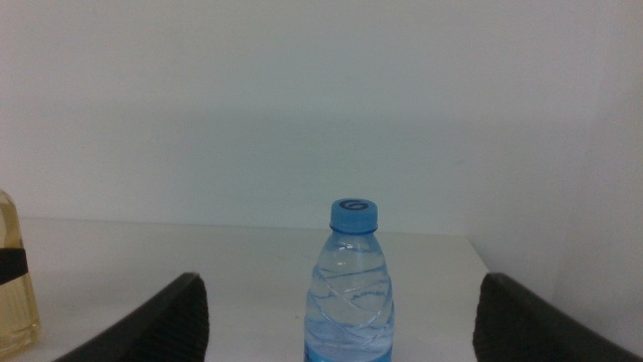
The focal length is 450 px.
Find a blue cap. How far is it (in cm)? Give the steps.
Position in the image: (354, 211)
Endpoints: (332, 216), (377, 216)
Apparent size = 377 - 332 = 45 px
Physical size ≈ 3.1 cm
Distance = focal length · physical size / apparent size = 450 · 3.1 / 45 = 31.0 cm
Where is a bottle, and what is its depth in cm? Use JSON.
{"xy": [349, 301], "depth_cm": 29.9}
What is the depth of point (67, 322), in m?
0.439
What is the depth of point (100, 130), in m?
0.623
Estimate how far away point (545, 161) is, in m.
0.607
